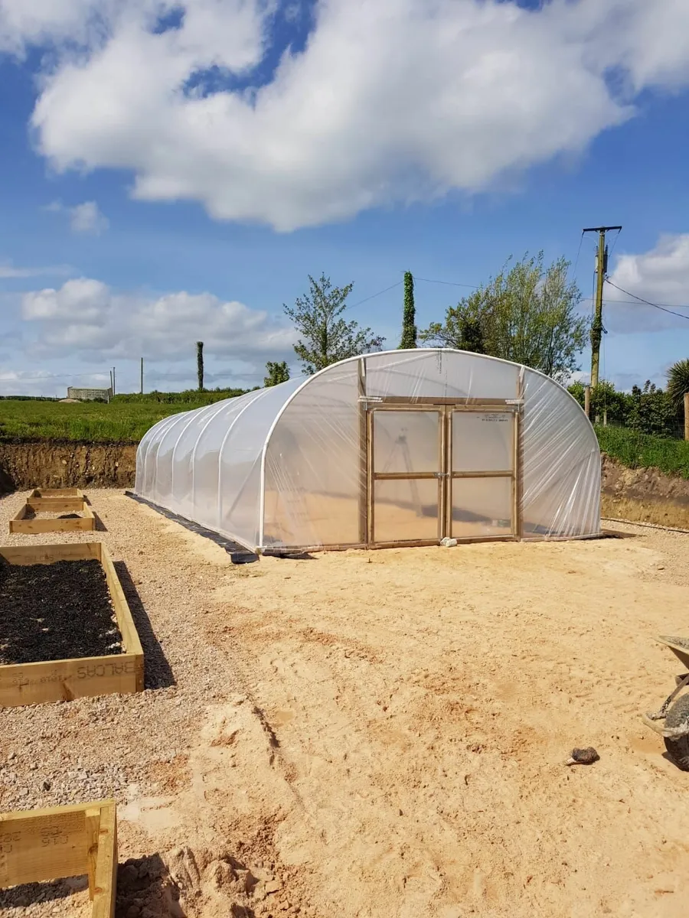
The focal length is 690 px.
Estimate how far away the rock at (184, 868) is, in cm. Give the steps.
Edge pixels: (184, 846), (184, 888)
Real size ≈ 17.5 cm
Size in pixels = 888 − 846 = 42 px
Depth = focal length × real size / size in pixels = 690 × 17.5 / 42 = 287.5 cm
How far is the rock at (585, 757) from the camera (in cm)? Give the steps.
Edge pixels: (566, 760), (600, 758)
Real size ≈ 18.8 cm
Size in pixels = √((600 − 566)² + (760 − 758)²) = 34 px
Depth = focal length × real size / size in pixels = 690 × 18.8 / 34 = 381.5 cm
